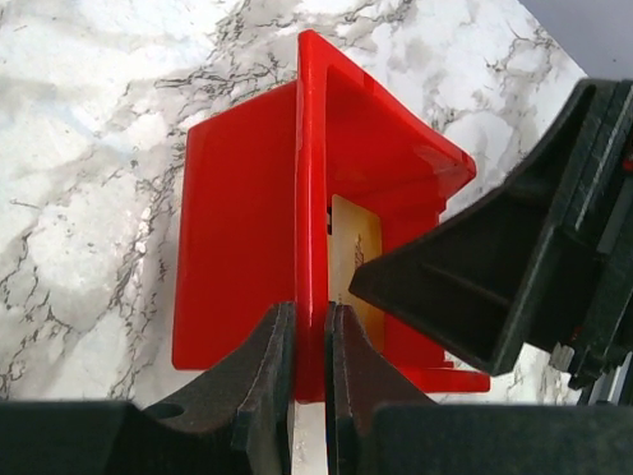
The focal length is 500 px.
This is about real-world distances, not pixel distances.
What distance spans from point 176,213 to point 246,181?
0.102 metres

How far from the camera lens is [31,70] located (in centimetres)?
26.2

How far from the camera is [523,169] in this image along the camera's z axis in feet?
0.552

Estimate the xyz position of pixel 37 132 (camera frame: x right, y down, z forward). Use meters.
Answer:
(-0.140, -0.053, 0.256)

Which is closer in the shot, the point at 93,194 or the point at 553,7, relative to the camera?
the point at 93,194

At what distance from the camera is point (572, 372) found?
0.164 metres

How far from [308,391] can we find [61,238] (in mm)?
171

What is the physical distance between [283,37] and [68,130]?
0.480 feet

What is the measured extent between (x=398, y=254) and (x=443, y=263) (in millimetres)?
21

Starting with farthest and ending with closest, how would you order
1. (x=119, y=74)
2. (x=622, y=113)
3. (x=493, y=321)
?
(x=119, y=74)
(x=493, y=321)
(x=622, y=113)

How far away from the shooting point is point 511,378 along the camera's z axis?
13.47 inches

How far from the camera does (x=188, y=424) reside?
66mm

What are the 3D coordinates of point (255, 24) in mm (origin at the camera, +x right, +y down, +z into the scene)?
(-38, -135, 323)

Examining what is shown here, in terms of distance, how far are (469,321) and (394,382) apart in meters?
0.103

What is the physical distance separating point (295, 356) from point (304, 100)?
0.082 m

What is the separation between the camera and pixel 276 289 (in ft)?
0.548

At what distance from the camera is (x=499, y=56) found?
1.353ft

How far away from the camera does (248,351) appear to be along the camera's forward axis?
0.339 feet

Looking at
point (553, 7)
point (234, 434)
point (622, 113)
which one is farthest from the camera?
point (553, 7)

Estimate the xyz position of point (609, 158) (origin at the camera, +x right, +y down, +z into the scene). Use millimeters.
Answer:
(91, -24, 151)

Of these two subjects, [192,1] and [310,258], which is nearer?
[310,258]

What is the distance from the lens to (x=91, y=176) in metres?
0.262
